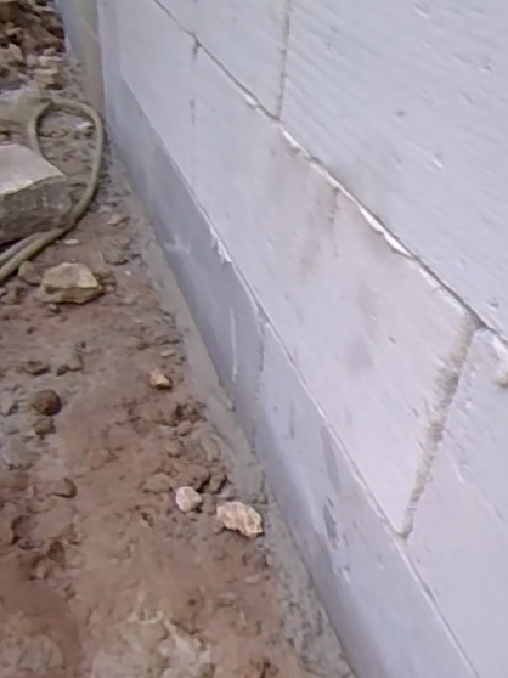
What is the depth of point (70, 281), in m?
1.146
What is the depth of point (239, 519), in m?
0.760
